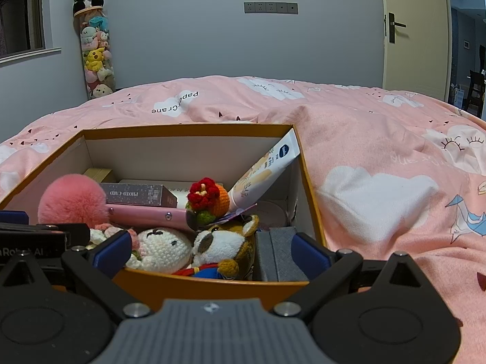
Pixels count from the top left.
Prompt: Can you estimate how wide the red flower actually is?
Response: About 3.3 cm

Prompt: Identify whichever of the white Vaseline tube and the fluffy pink ball lies farther from the camera.
Response: The white Vaseline tube

Prompt: In the real world, how long is the white Vaseline tube?
Response: About 10.6 cm

